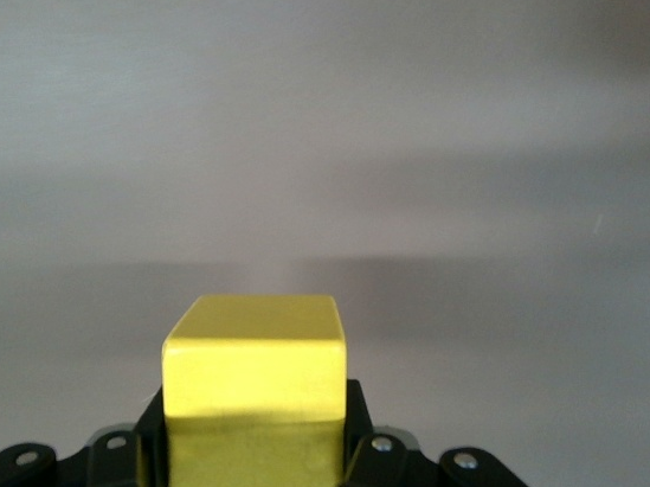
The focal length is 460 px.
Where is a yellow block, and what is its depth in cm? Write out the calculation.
Position in the image: (253, 363)
Opposite edges: (165, 402), (345, 402)
Size in pixels = 345 - 165 = 180 px
Real size: about 5.0 cm
Depth = focal length * real size / size in pixels = 460 * 5.0 / 180 = 12.8 cm
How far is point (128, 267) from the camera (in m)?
0.266
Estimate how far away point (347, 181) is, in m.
0.248
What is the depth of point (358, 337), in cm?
27.1
